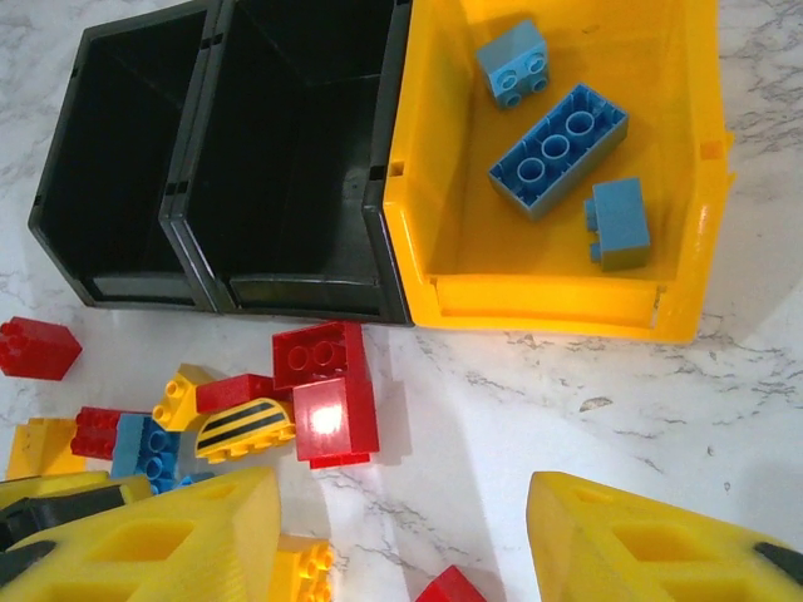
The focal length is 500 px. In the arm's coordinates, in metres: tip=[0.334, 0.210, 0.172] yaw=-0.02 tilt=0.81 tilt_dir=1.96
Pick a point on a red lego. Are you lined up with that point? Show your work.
Red lego: at (38, 350)
Going straight down, the gripper lands at: (533, 473)
Offset right in the image ≈ -0.332 m
Offset up in the image ≈ 0.076 m
Image right, in the arm's axes = (cos(yaw), sin(yaw)) = (cos(-0.02), sin(-0.02)) = (1.000, -0.020)
Image up, in the arm's axes = (-sin(yaw), cos(yaw)) = (0.020, 1.000)
Move = offset right * image right + offset up * image up = -0.332 * (1.000, -0.020) + 0.076 * (0.020, 1.000) = (-0.330, 0.083) m
Target = tip + move = (0.334, 0.210) + (-0.330, 0.083) = (0.004, 0.293) m
Distance to move = sqrt((-0.330)^2 + 0.083^2) = 0.340 m
Lined up (within 0.02 m)? 0.340 >= 0.02, so no
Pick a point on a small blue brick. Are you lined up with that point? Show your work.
Small blue brick: at (615, 212)
Going straight down, the gripper lands at: (533, 473)
Offset right in the image ≈ 0.049 m
Offset up in the image ≈ 0.109 m
Image right, in the arm's axes = (cos(yaw), sin(yaw)) = (cos(-0.02), sin(-0.02)) = (1.000, -0.020)
Image up, in the arm's axes = (-sin(yaw), cos(yaw)) = (0.020, 1.000)
Move = offset right * image right + offset up * image up = 0.049 * (1.000, -0.020) + 0.109 * (0.020, 1.000) = (0.051, 0.108) m
Target = tip + move = (0.334, 0.210) + (0.051, 0.108) = (0.385, 0.318) m
Distance to move = sqrt(0.051^2 + 0.108^2) = 0.119 m
Lined up (within 0.02 m)? 0.119 >= 0.02, so no
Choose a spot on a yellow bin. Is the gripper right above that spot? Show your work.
Yellow bin: at (486, 281)
Going straight down, the gripper lands at: (533, 473)
Offset right in the image ≈ -0.007 m
Offset up in the image ≈ 0.080 m
Image right, in the arm's axes = (cos(yaw), sin(yaw)) = (cos(-0.02), sin(-0.02)) = (1.000, -0.020)
Image up, in the arm's axes = (-sin(yaw), cos(yaw)) = (0.020, 1.000)
Move = offset right * image right + offset up * image up = -0.007 * (1.000, -0.020) + 0.080 * (0.020, 1.000) = (-0.005, 0.080) m
Target = tip + move = (0.334, 0.210) + (-0.005, 0.080) = (0.329, 0.290) m
Distance to move = sqrt((-0.005)^2 + 0.080^2) = 0.080 m
Lined up (within 0.02 m)? 0.080 >= 0.02, so no
